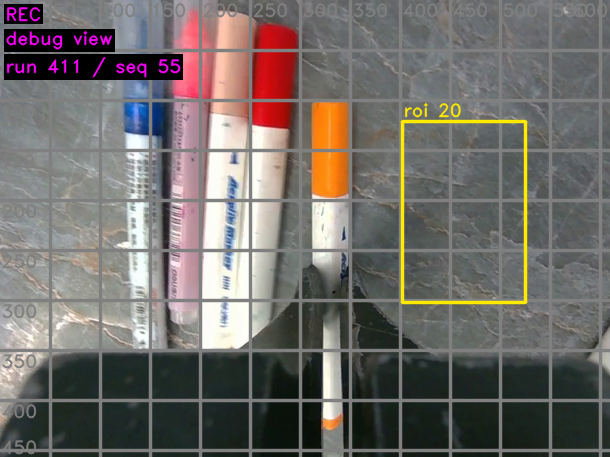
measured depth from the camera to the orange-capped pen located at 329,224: 13.7 centimeters
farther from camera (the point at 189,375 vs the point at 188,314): the point at 188,314
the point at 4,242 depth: 16.6 centimeters
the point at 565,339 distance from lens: 14.9 centimeters
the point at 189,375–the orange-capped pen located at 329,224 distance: 10.5 centimeters
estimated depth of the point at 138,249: 14.8 centimeters
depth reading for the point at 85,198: 15.7 centimeters
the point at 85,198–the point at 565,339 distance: 18.8 centimeters
